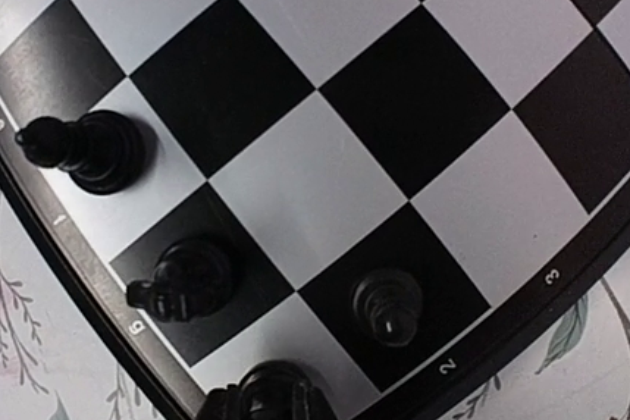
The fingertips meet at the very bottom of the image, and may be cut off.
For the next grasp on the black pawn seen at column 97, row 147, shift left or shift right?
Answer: Left.
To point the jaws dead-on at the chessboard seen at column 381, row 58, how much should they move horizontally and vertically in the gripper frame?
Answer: 26 millimeters to the right, 60 millimeters up.
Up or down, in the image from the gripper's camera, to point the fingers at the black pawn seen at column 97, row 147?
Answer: Up.
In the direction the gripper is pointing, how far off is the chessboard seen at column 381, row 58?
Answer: ~44 millimeters.
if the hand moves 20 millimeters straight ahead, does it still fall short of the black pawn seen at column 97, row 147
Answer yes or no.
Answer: Yes.
